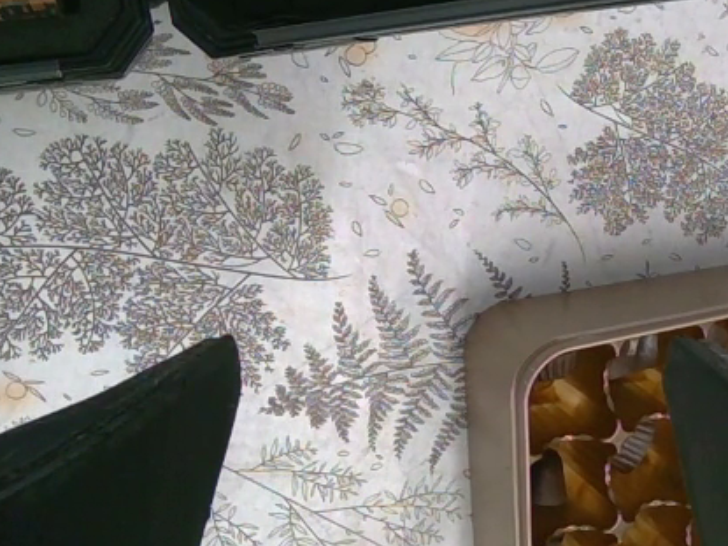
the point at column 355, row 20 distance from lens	20.3 centimeters
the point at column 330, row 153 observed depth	29.9 centimeters
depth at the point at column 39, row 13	21.8 centimeters
